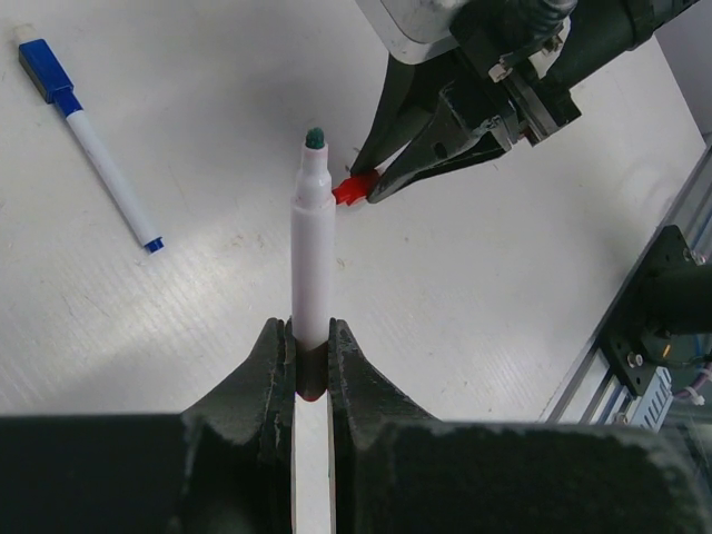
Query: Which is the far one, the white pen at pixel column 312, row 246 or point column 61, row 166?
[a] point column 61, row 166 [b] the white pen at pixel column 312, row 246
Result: a
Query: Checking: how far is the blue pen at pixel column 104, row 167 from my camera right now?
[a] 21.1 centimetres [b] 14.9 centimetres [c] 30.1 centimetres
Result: a
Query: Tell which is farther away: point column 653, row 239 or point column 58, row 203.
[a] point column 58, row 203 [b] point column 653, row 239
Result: b
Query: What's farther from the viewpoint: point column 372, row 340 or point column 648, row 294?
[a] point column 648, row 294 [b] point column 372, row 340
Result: a
